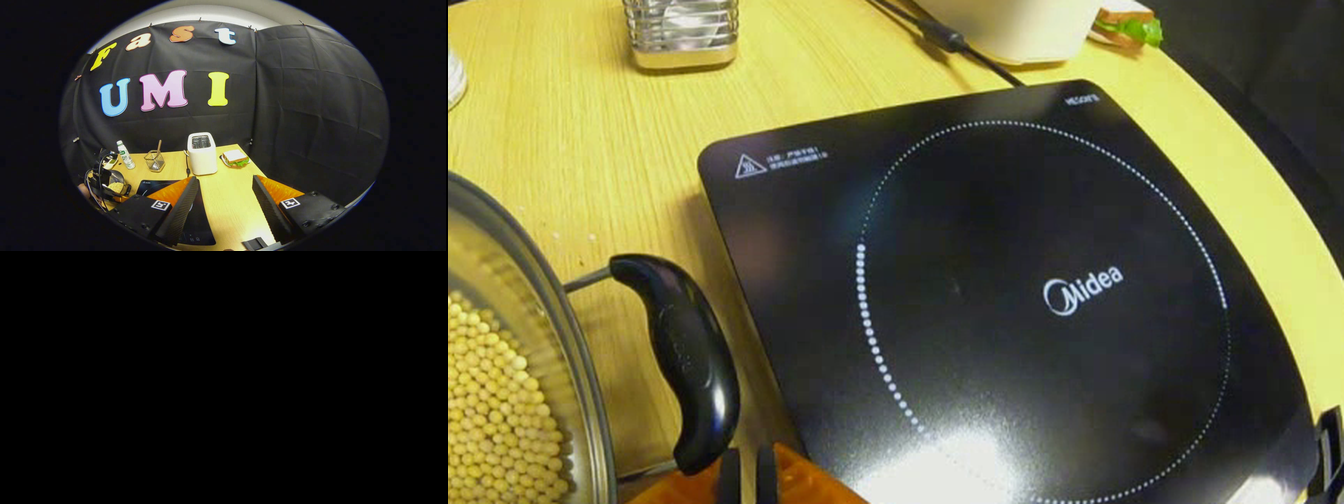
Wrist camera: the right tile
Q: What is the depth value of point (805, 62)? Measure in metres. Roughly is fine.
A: 0.34 metres or so.
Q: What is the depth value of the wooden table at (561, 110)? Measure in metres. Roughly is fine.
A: 0.25 metres or so.
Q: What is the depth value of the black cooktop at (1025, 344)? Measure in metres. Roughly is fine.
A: 0.19 metres or so.
